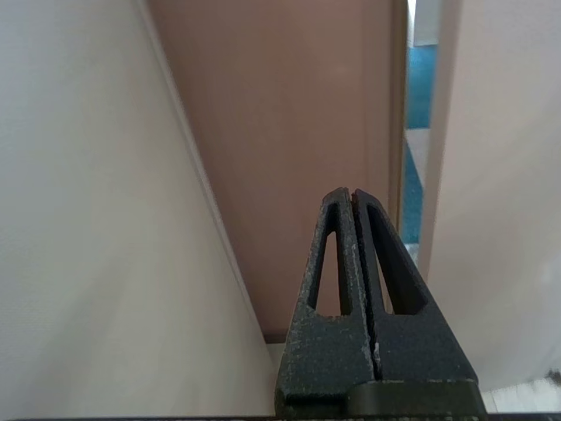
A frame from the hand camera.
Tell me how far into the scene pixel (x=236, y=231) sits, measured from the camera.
Approx. 76.8 centimetres

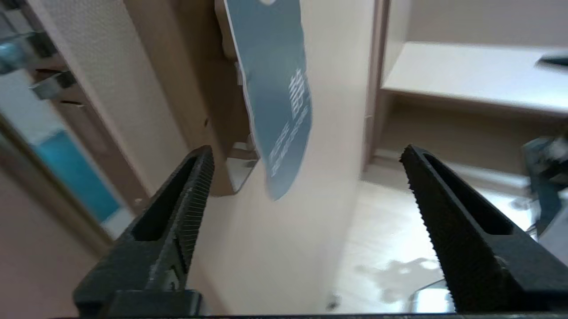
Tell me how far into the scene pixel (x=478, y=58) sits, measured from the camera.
Approx. 126.7 centimetres

